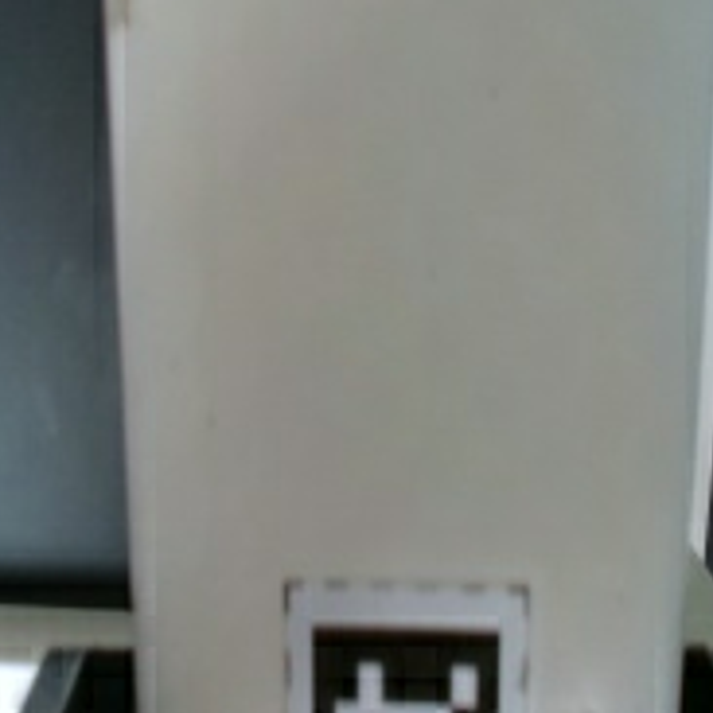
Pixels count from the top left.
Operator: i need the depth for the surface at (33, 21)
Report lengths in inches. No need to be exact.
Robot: 10
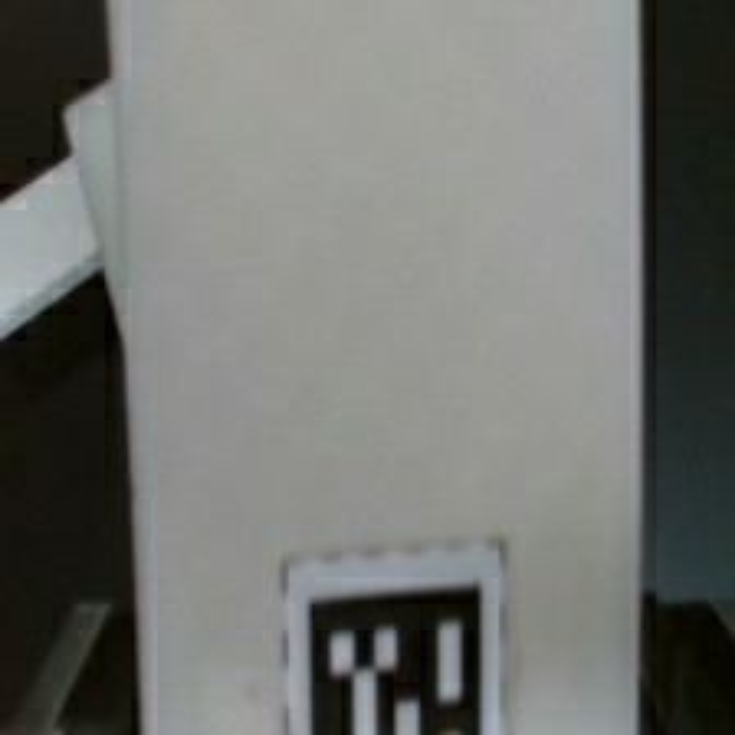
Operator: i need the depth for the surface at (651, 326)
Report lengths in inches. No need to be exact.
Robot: 9
